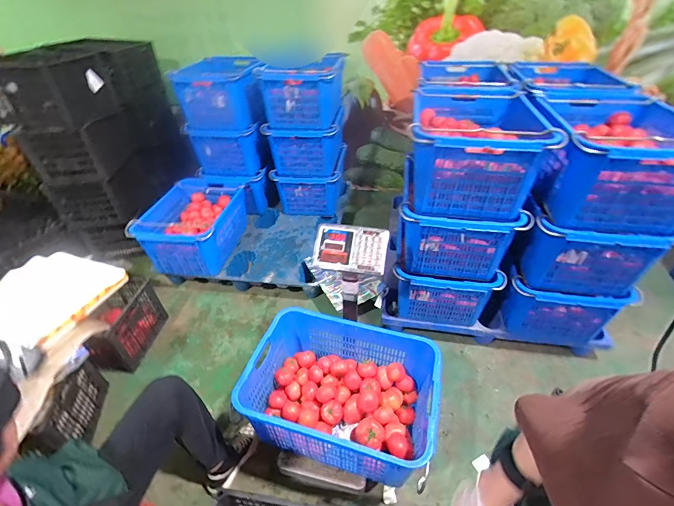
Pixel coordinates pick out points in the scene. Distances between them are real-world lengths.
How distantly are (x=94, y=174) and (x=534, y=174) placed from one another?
8.250 feet

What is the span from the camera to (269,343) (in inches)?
51.17

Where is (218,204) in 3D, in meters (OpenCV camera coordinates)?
(-0.832, -0.342, 2.359)

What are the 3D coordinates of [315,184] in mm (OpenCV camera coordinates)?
(-146, -461, 2269)

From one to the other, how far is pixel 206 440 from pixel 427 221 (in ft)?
3.710

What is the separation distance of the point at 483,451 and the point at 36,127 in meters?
3.025

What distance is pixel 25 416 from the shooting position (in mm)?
1309

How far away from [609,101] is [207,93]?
1.994 metres

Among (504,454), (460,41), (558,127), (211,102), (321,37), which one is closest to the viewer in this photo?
(504,454)

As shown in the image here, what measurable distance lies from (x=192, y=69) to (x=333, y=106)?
3.034 ft

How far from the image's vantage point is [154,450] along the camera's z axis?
3.490ft

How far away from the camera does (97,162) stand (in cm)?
217.4

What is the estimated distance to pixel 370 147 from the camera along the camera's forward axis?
98.08 inches

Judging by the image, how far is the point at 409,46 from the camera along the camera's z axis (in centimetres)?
197.4

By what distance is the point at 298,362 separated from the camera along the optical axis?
1.427 meters

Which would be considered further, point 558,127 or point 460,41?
point 460,41

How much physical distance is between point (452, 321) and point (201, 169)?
193.9 cm

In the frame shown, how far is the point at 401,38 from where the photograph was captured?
1985 millimetres

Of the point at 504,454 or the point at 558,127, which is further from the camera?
the point at 558,127

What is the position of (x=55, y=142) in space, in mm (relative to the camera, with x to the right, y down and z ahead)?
(-1766, -695, 2106)

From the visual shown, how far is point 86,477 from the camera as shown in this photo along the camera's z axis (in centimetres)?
96.3

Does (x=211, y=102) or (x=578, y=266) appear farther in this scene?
(x=211, y=102)

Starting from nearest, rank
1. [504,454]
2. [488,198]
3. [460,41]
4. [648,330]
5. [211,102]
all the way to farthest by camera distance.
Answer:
[504,454]
[488,198]
[648,330]
[460,41]
[211,102]
